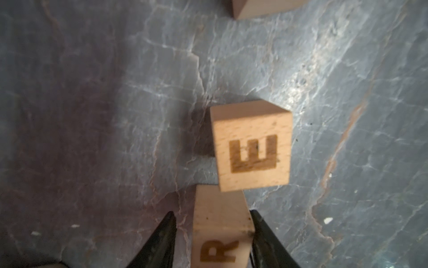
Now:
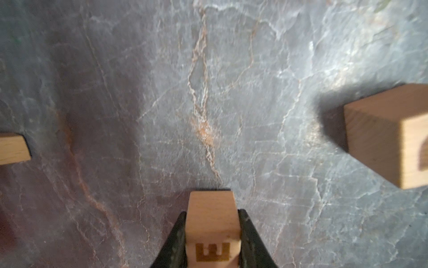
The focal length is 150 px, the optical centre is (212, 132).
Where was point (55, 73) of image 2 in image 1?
out of view
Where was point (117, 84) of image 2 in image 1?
out of view
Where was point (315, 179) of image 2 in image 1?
[196, 58]
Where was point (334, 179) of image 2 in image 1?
[218, 60]
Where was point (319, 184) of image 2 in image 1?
[201, 67]
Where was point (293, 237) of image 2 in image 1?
[173, 151]
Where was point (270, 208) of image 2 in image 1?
[141, 100]
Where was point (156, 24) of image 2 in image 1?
out of view
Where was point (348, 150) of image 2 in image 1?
[233, 14]
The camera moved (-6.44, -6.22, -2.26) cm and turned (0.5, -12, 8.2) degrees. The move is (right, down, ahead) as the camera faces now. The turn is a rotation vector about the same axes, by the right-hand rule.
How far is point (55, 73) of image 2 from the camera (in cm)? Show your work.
Same point in image 1: out of view, so can't triangulate
Depth by eye ≈ 9.4 cm
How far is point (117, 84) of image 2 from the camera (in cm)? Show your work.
Same point in image 1: out of view, so can't triangulate
Depth by eye ≈ 9.2 cm
